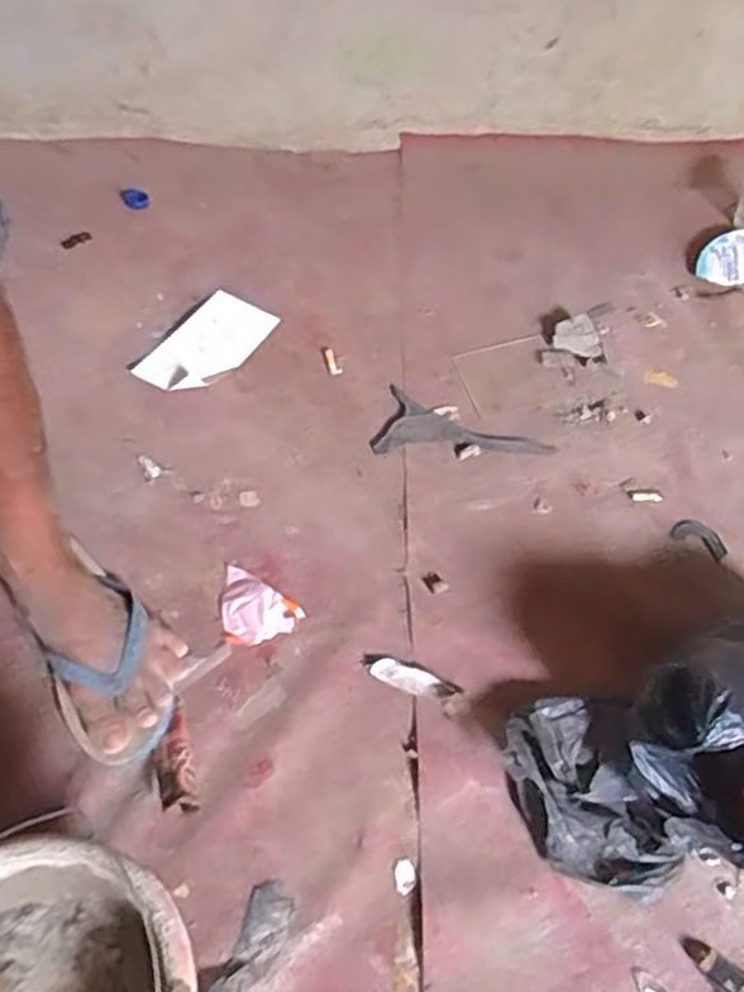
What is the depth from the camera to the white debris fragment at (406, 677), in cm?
81.8
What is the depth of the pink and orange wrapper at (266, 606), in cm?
84.7
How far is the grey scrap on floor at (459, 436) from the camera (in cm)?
97.5
